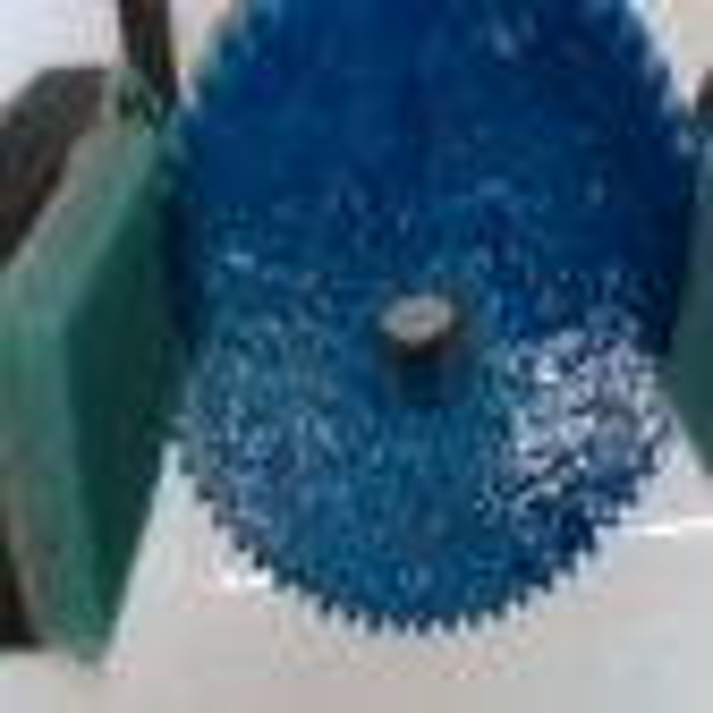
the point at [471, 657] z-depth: 323 millimeters.
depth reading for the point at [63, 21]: 355 millimeters.
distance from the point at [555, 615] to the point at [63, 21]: 456 millimeters.
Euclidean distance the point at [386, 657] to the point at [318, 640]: 38 millimeters.
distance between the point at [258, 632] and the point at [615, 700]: 196 millimeters.
